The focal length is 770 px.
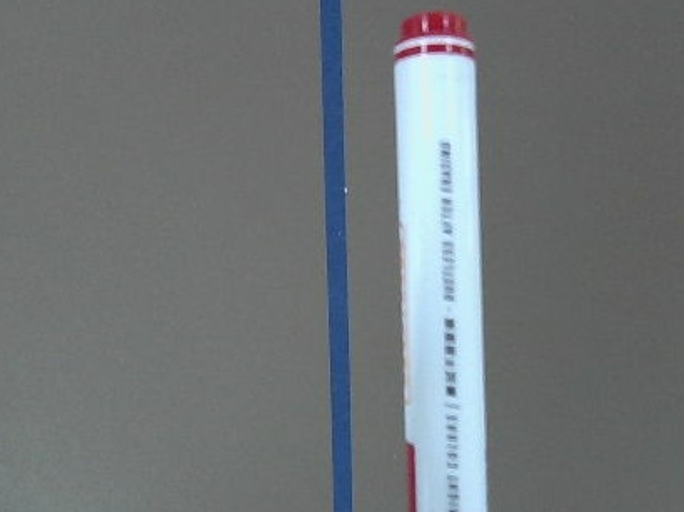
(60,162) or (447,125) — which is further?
(60,162)

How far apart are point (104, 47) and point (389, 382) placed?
0.22 metres

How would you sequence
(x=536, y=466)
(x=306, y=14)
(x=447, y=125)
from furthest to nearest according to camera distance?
(x=536, y=466)
(x=306, y=14)
(x=447, y=125)

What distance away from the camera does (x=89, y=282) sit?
398mm

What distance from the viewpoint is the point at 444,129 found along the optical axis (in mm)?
126

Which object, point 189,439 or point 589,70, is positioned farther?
point 189,439

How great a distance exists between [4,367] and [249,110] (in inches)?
7.03

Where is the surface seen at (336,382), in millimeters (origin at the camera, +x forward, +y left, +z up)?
(399, 3, -65)

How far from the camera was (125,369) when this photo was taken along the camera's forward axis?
0.40 metres

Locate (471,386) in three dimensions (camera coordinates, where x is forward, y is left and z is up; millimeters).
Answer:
(127, -21, -21)

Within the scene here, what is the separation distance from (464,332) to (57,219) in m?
0.31

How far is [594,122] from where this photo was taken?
378mm

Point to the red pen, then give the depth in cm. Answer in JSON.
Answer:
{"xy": [441, 336], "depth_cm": 12.6}

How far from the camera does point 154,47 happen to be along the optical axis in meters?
0.38

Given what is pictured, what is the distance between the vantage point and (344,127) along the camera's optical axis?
15.05 inches

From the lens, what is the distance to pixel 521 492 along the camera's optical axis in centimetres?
40.1

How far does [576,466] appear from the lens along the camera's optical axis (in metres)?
0.40

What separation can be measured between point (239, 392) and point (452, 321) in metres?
0.29
